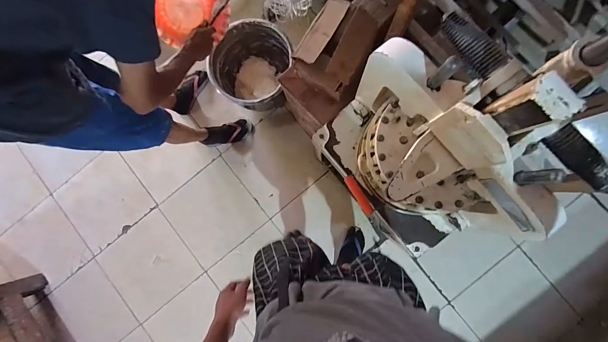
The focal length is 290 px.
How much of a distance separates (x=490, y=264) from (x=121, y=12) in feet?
5.196

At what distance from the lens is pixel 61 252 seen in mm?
1459

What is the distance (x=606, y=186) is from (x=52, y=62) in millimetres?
1001

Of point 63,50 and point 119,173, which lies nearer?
point 63,50

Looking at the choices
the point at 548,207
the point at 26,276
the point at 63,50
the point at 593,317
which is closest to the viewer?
the point at 548,207

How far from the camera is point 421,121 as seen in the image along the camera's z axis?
63.5cm

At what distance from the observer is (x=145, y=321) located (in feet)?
4.633

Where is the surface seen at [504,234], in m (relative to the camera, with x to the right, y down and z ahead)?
(0.915, 0.291, 1.344)

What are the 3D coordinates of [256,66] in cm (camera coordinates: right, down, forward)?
(-20.0, -44.2, 124.5)

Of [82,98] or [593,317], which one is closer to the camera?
[82,98]

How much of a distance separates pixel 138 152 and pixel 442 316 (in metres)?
1.609

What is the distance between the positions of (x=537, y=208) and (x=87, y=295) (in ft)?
5.996

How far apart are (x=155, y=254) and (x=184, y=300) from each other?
10.66 inches

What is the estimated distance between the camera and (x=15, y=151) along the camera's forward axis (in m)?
1.497

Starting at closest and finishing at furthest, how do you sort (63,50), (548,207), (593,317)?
(548,207)
(63,50)
(593,317)

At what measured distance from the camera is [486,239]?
1351 millimetres

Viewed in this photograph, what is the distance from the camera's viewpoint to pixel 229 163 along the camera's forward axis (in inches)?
56.93

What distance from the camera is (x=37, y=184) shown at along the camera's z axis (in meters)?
1.517

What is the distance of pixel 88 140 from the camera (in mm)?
730

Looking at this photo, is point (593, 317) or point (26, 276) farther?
point (26, 276)

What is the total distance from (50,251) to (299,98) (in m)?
1.475

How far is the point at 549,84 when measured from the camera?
324mm

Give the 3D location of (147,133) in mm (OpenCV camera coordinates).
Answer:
(-471, -113, 884)
